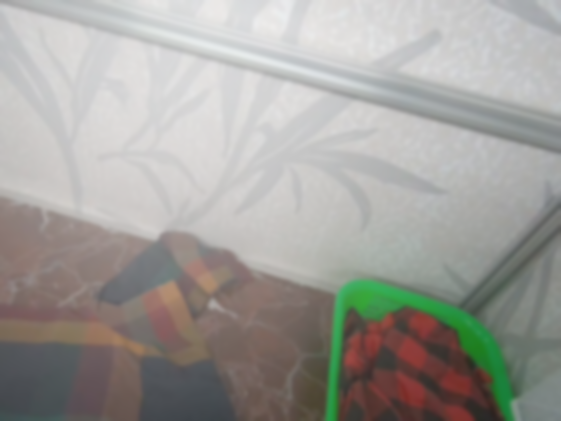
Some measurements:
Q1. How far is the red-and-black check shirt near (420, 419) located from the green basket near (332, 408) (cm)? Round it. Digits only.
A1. 14

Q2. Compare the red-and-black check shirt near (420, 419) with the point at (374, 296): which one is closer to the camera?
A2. red-and-black check shirt near (420, 419)

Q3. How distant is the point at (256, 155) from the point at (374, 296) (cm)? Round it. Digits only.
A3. 31

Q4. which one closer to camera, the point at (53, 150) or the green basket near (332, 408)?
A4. green basket near (332, 408)

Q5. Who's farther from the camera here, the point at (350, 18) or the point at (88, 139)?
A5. point at (88, 139)

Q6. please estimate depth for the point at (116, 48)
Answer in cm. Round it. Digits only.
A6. 56

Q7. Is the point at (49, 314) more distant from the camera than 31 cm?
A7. yes

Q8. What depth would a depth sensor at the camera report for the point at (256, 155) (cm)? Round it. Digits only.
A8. 65

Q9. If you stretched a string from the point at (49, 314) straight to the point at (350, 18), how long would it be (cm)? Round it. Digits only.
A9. 61

